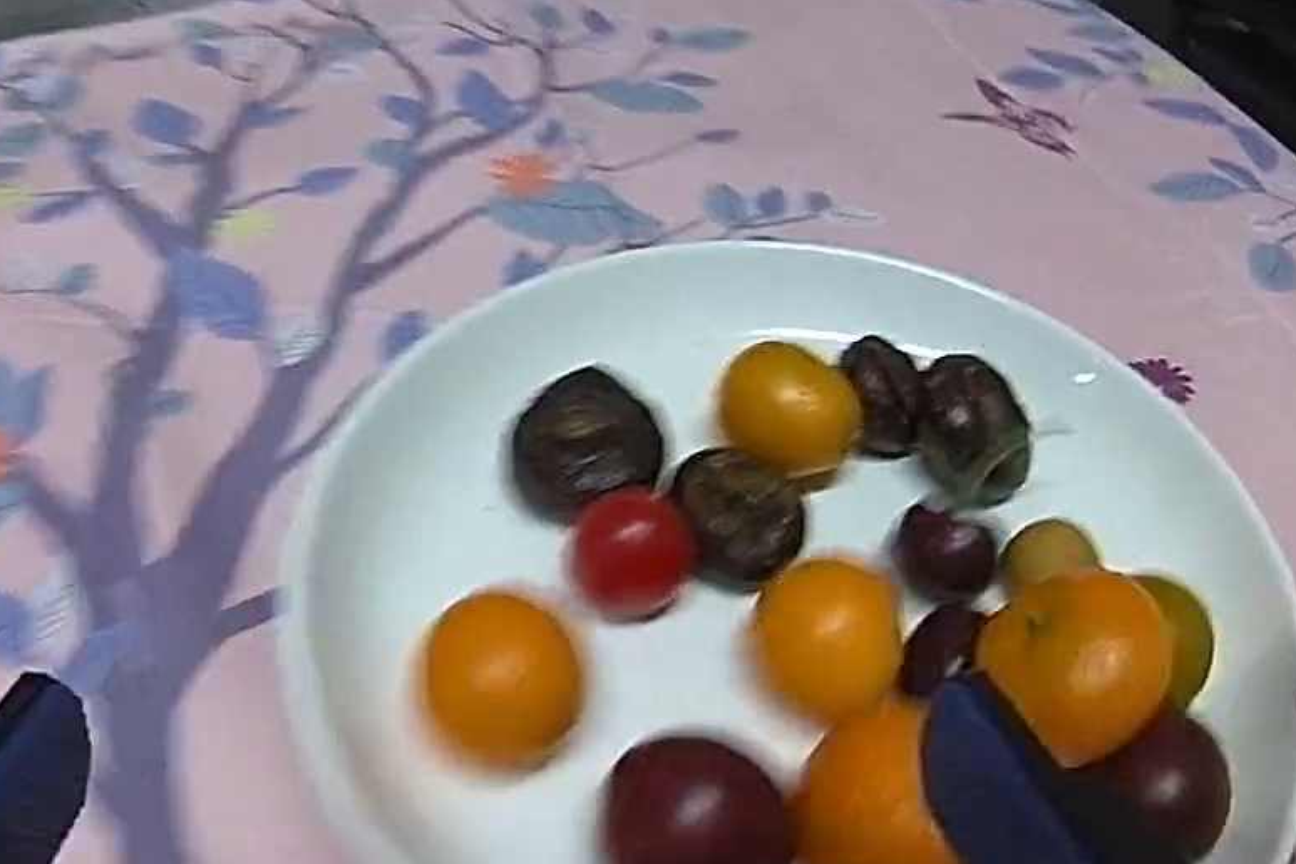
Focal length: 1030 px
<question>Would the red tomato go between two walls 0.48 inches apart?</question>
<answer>No</answer>
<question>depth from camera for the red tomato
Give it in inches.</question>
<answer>Approx. 9.2 inches</answer>
